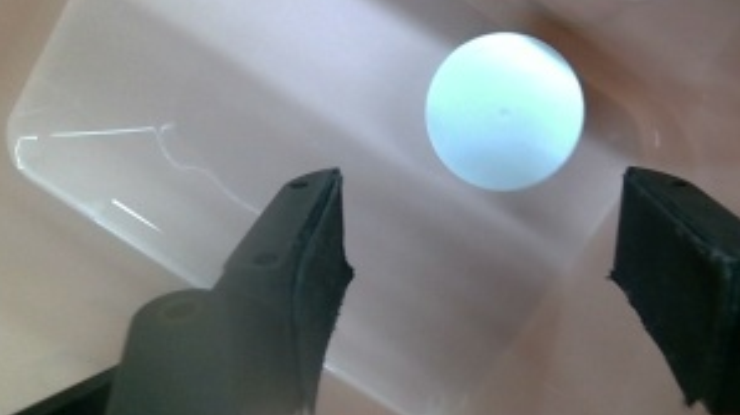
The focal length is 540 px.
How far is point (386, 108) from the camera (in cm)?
19.5
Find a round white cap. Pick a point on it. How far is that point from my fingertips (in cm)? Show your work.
Where the fingertips would meet: pixel (476, 207), depth ≈ 11.2 cm
Round white cap: pixel (505, 110), depth ≈ 13.7 cm
Ahead = object depth - fingertip depth = 13.7 - 11.2 = 2.5 cm
Right of the fingertips ≈ 0.9 cm
Down from the fingertips ≈ -2.3 cm
Distance = √(ahead² + right² + down²) = √(2.5² + 0.9² + (-2.3)²) = 3.5 cm
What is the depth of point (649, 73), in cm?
17.6
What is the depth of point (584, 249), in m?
0.20
